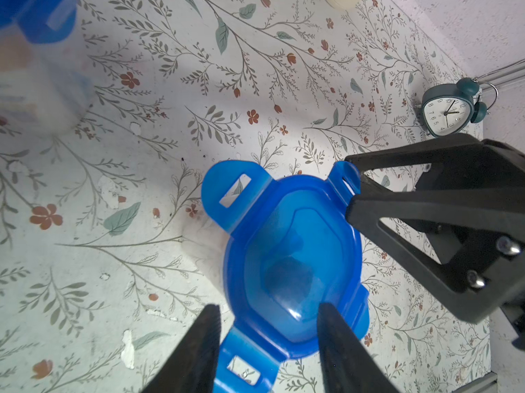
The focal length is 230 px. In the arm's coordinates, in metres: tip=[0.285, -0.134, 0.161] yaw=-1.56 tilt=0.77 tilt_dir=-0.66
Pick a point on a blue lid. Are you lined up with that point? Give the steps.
Blue lid: pixel (293, 265)
Where the gripper would land if lowered vertically: (275, 315)
Gap right in the picture ≈ 0.022 m
Gap up in the picture ≈ 0.013 m
Picture right, in the arm's axes = (cos(yaw), sin(yaw)) = (cos(-1.56), sin(-1.56)) = (0.011, -1.000)
Picture up, in the arm's axes = (-sin(yaw), cos(yaw)) = (1.000, 0.011)
Move = gap right × picture right + gap up × picture up = 0.022 × (0.011, -1.000) + 0.013 × (1.000, 0.011) = (0.013, -0.022) m
Goal = tip + move = (0.285, -0.134) + (0.013, -0.022) = (0.298, -0.156) m
Distance to move = √(0.013² + (-0.022)²) = 0.026 m
Lined up (within 0.02 m)? 0.026 ≥ 0.02, so no
